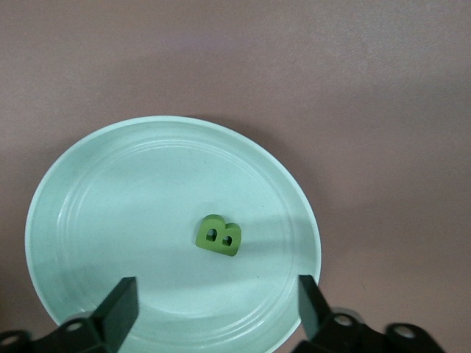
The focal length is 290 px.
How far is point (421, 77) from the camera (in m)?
0.19
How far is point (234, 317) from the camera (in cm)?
22.5
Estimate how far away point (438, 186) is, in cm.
20.4
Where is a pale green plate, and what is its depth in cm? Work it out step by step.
Location: (88, 199)
Endpoints: (25, 234), (319, 234)
Size in pixels = 319 - 25 = 294 px
Physical size: about 19.2 cm
Depth = focal length * physical size / size in pixels = 290 * 19.2 / 294 = 18.9 cm
